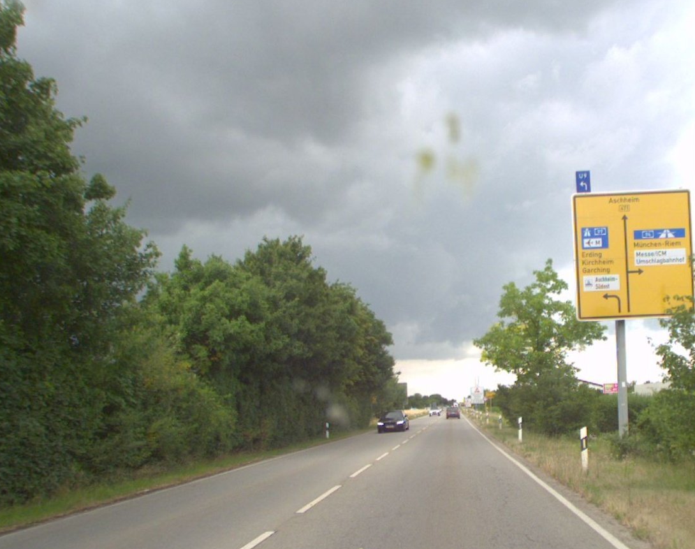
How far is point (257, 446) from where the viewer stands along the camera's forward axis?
2590cm

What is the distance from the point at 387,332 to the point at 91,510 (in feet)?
136

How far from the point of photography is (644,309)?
16602 mm

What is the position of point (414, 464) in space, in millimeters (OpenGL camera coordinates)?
(1818, -4988, -15956)

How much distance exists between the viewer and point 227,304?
22.5m

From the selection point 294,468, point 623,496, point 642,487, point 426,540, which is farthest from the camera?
point 294,468

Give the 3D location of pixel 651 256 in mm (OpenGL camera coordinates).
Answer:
(8621, 562, -16849)

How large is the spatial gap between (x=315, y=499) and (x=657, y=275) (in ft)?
39.4

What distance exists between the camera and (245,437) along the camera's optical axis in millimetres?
23938

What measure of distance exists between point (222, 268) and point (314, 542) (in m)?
17.1

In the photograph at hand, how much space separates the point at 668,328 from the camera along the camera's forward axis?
8.60 m

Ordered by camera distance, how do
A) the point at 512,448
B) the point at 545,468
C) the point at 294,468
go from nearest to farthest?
the point at 545,468 < the point at 294,468 < the point at 512,448

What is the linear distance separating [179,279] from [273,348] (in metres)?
4.03

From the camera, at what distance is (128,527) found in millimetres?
9034

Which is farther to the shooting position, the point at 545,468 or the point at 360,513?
the point at 545,468

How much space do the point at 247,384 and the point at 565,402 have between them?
41.1 ft

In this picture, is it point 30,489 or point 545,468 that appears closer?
point 30,489

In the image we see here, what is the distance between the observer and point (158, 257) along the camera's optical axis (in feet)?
48.7

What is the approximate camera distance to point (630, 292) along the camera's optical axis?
55.1ft

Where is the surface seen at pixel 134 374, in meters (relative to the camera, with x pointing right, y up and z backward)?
(-5.08, -2.49, -15.83)

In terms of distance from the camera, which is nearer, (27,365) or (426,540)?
(426,540)

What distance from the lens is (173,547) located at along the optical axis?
283 inches

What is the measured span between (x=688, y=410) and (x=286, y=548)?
625 cm
